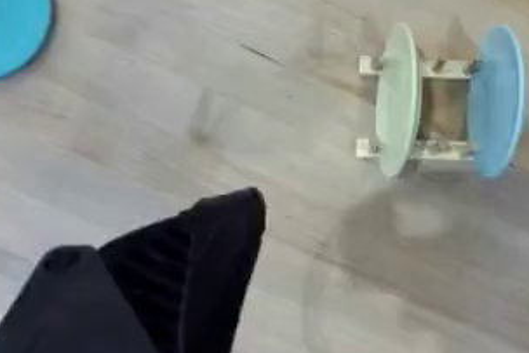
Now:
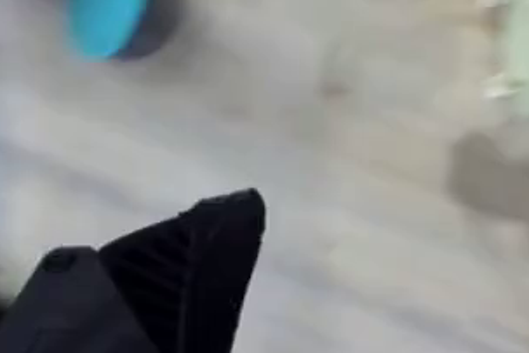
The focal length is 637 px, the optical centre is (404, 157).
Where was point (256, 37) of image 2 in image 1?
[129, 79]
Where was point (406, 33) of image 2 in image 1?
[282, 92]
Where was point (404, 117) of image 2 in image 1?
[273, 170]
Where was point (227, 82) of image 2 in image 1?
[91, 120]
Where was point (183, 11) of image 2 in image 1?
[53, 44]
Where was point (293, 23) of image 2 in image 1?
[170, 70]
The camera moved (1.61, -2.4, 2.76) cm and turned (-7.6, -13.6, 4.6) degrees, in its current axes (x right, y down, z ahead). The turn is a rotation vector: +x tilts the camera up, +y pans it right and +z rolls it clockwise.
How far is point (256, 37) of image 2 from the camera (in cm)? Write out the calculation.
Same point in image 1: (129, 79)
Lens distortion: small
With the camera's turn undone = (129, 79) rotated by (7.6, 13.6, -4.6) degrees = (282, 15)
Parallax in x = 282 - 256 = 26 px
Pixels from centre = 282 - 404 = -122 px
Depth = (focal length * move right - pixels from centre * move ahead) / parallax = (637 * 1.61 - (-122) * 2.76) / 26 = (1025.57 - (-336.72)) / 26 = 1362.29 / 26 = 52.4 cm
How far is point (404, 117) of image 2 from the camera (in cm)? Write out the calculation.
Same point in image 1: (273, 170)
Lens distortion: small
With the camera's turn undone = (273, 170) rotated by (7.6, 13.6, -4.6) degrees = (424, 90)
Parallax in y = 90 - 117 = -27 px
Pixels from centre = 90 - 157 = -67 px
Depth = (focal length * move down - pixels from centre * move ahead) / parallax = (637 * (-2.4) - (-67) * 2.76) / (-27) = (-1528.8 - (-184.92)) / (-27) = -1343.88 / (-27) = 49.8 cm
